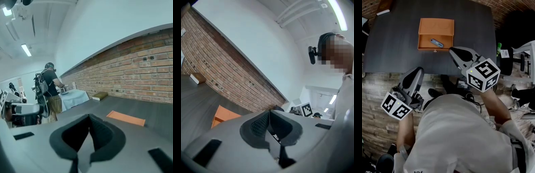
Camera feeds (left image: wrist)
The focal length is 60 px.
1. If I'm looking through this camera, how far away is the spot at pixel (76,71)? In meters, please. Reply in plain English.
Seen from the camera, the spot at pixel (76,71) lies at a depth of 1.761 meters.
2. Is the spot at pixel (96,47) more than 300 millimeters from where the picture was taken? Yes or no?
yes
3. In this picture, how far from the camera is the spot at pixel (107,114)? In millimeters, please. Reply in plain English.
The estimated depth of the spot at pixel (107,114) from the camera is 540 millimeters.
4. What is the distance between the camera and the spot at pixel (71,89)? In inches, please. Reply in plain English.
In this image, the depth of the spot at pixel (71,89) is roughly 102.9 inches.
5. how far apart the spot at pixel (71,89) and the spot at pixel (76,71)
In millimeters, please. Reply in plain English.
The spot at pixel (71,89) and the spot at pixel (76,71) are 1079 millimeters apart.
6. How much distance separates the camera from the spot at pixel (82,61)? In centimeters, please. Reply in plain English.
The range from the camera to the spot at pixel (82,61) is 116.3 centimeters.
